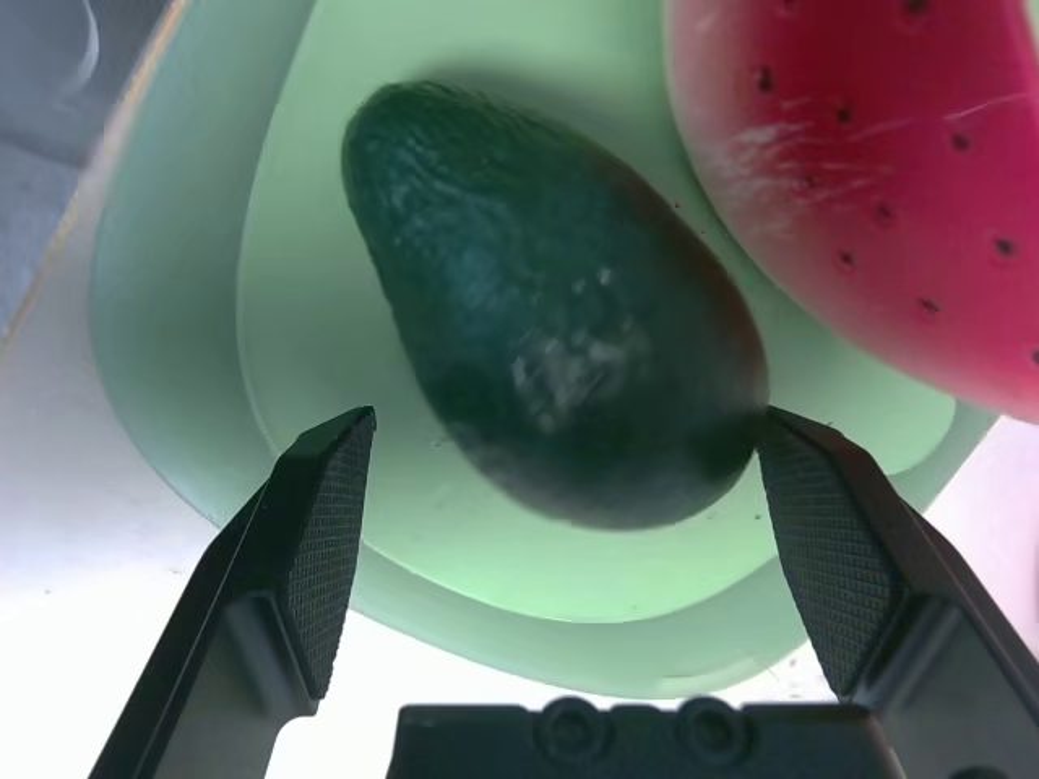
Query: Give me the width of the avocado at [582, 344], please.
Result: approx. 5.8 cm
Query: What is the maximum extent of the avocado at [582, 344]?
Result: approx. 10.2 cm
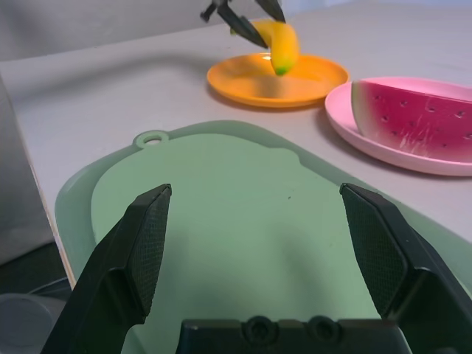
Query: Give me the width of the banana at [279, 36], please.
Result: approx. 3.8 cm
